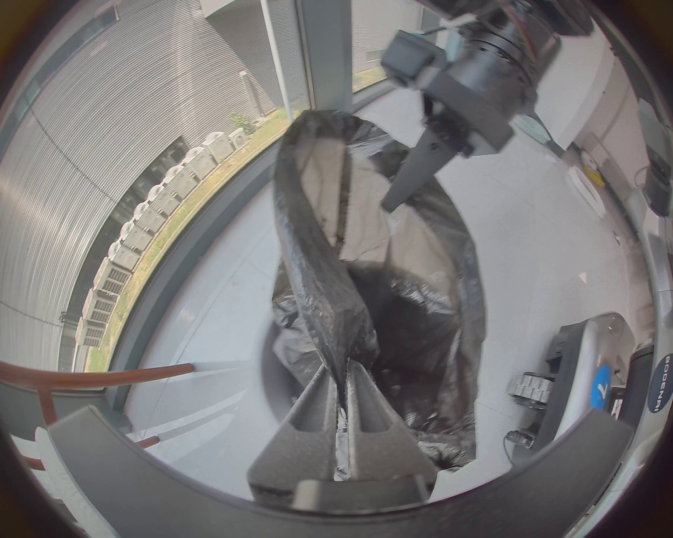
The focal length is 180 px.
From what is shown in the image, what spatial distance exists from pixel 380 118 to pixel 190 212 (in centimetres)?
88.4

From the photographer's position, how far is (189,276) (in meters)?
0.45

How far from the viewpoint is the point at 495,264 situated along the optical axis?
0.43m

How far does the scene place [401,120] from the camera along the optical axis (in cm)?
69.2

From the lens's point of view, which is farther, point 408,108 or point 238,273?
point 408,108

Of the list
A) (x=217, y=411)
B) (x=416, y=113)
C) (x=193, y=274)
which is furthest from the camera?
(x=416, y=113)

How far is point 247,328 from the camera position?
15.57 inches

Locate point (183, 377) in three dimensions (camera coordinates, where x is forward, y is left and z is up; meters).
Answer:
(0.349, 0.406, -0.286)

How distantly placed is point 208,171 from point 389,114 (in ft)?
2.81

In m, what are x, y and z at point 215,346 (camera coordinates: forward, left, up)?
(0.379, 0.297, -0.191)

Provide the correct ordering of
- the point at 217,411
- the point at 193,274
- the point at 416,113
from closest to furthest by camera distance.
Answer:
the point at 217,411 → the point at 193,274 → the point at 416,113

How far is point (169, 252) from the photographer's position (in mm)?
418

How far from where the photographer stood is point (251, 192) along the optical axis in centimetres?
51.3

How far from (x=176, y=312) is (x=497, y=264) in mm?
944

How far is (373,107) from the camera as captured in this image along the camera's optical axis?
74.9cm

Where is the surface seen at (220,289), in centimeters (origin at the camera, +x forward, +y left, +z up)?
(43.0, 30.4, -5.2)

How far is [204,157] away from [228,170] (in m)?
0.09

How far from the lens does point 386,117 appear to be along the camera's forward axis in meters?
0.70

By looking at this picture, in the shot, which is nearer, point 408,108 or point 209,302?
point 209,302

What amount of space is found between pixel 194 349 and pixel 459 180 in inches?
39.03

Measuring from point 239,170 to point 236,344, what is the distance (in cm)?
52.5

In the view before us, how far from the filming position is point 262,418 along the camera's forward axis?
32.3 centimetres

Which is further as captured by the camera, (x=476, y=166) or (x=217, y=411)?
(x=476, y=166)
